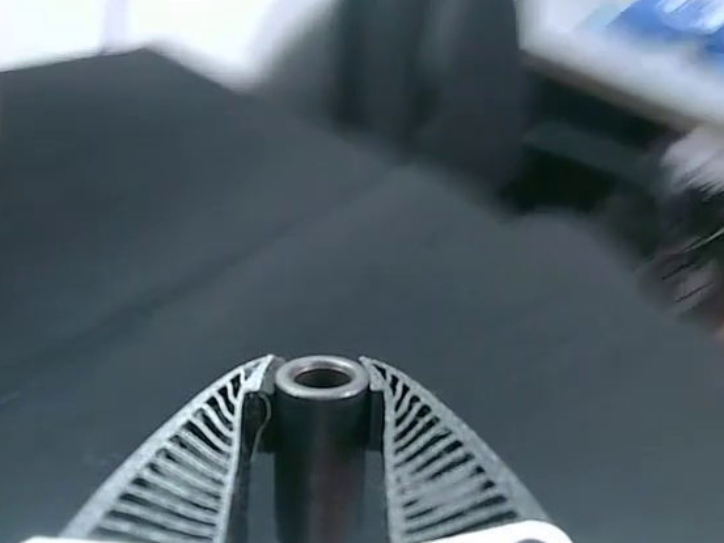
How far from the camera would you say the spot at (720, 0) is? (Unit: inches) 44.7
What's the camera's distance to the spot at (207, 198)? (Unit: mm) 424
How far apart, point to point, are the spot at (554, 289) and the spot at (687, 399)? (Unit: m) 0.109
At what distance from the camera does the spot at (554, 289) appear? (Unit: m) 0.423
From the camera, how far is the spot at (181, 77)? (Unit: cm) 58.7
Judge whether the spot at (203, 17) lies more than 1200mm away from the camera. no
